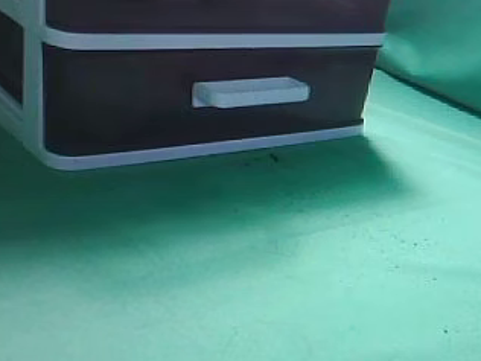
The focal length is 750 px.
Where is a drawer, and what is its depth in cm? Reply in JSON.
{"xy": [110, 99], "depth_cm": 57.7}
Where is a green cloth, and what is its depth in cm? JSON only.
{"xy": [66, 354], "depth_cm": 39.6}
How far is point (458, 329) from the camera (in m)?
0.494
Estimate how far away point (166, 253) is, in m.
0.503
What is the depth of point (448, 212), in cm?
65.3
